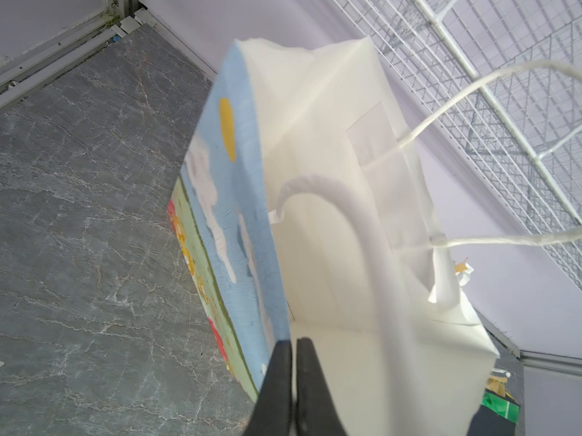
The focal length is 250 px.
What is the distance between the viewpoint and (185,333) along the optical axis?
312 mm

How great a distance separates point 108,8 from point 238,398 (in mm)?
568

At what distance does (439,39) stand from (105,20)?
1.560ft

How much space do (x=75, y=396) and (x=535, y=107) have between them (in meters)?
0.56

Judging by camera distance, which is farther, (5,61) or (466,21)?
(5,61)

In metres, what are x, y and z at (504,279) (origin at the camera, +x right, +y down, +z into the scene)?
(0.446, 0.119, 0.535)

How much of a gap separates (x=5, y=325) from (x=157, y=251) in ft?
0.47

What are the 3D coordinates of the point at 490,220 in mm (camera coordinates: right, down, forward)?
(342, 3, 438)

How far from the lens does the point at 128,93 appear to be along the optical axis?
0.34m

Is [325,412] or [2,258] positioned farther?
[2,258]

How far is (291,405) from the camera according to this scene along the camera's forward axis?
2.61 inches

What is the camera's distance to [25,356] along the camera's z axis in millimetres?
242

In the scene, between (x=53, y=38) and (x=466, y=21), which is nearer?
(x=466, y=21)

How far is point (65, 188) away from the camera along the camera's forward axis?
0.938 ft

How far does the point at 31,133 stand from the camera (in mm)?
282

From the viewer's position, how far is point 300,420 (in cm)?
6.4

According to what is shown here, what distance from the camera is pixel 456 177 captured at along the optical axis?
403 millimetres

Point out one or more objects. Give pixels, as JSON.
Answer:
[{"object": "bag", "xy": [332, 185]}]
